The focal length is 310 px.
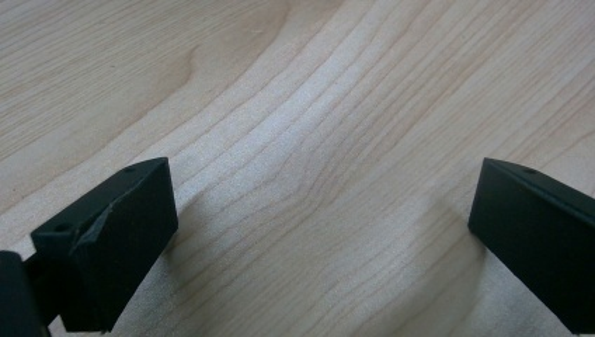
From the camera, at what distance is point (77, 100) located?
0.146 meters

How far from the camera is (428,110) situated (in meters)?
0.147

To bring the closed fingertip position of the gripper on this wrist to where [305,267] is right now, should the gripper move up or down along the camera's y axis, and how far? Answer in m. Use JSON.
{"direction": "down", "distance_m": 0.037}

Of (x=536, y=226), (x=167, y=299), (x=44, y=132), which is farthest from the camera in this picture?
(x=44, y=132)

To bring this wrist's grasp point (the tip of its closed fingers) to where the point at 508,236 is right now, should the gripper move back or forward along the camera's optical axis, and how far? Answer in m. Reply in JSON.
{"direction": "back", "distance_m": 0.028}

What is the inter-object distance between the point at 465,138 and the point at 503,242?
69 mm

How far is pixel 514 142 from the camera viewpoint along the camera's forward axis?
14.1 centimetres

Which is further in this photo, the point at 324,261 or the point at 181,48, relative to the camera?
the point at 181,48

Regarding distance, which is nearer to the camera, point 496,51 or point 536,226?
point 536,226

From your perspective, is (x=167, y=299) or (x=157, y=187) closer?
(x=157, y=187)

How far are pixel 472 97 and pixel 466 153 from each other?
0.105 feet

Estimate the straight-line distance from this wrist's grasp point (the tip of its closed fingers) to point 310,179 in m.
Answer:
0.022

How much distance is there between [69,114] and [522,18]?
0.244m

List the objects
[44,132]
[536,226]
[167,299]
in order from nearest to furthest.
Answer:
[536,226], [167,299], [44,132]

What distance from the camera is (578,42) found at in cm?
16.4

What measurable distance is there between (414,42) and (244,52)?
0.090m

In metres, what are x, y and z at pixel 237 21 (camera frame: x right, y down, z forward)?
(-0.033, -0.080, 0.166)

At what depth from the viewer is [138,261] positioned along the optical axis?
0.077 meters

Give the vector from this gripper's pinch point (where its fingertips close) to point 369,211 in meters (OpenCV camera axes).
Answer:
(0.020, 0.016, 0.017)

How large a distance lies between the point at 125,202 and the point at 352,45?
0.443 feet

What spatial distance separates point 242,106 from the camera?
14.6 cm

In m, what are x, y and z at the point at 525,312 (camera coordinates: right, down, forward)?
(0.086, 0.054, 0.115)

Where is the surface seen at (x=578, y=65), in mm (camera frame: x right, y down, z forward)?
(147, -54, 159)

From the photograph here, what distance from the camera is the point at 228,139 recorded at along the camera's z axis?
140mm

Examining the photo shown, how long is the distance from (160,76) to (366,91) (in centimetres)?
10.3

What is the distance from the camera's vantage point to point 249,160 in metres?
0.136

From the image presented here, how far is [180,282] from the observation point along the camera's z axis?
0.383 feet
